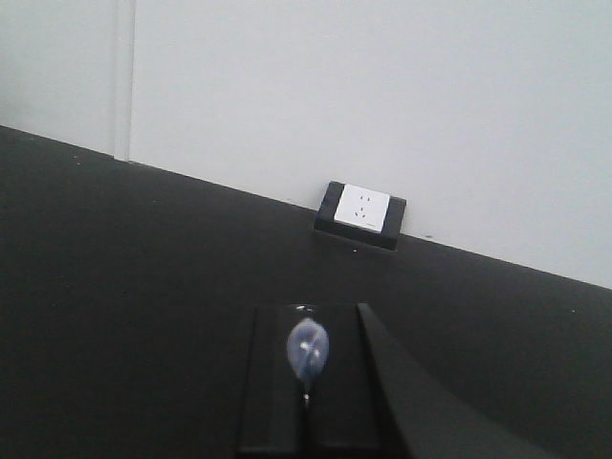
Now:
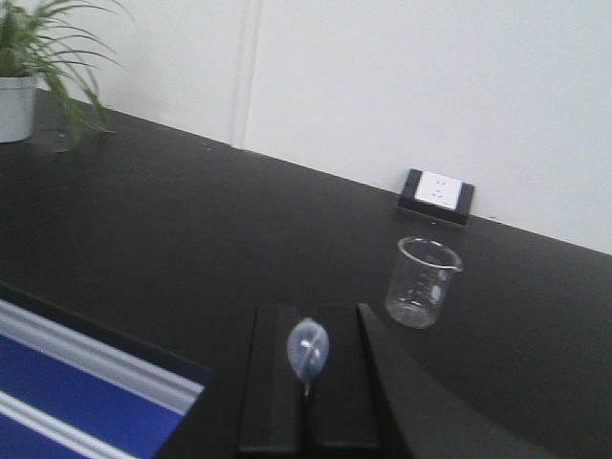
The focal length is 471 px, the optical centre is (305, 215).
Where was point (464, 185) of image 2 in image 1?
[392, 199]
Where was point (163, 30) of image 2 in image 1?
[17, 14]
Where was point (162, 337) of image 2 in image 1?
out of view
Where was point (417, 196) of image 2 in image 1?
[337, 216]
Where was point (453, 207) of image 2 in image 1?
[380, 230]
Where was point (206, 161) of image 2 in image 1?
[68, 180]
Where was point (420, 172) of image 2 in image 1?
[341, 185]
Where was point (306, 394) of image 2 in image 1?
on the gripper
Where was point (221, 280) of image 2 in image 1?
[8, 385]
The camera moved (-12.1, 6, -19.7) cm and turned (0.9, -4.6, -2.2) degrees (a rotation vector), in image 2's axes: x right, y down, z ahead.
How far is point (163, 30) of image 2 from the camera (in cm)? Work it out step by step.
In image 1: (17, 14)
Lens distortion: small
Without the rotation = (17, 14) rotated by (-0.9, 4.6, 2.2) degrees = (76, 21)
Parallax in x = 76 - 163 = -87 px
Pixels from centre = 76 - 305 = -229 px
Depth = (focal length * move right - pixels from centre * move ahead) / parallax = (471 * (-12.1) - (-229) * (-19.7)) / (-87) = (-5699.1 - 4511.3) / (-87) = -10210.4 / (-87) = 117.4 cm
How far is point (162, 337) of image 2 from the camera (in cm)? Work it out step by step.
In image 1: out of view, so can't triangulate
Depth by eye ≈ 52.0 cm
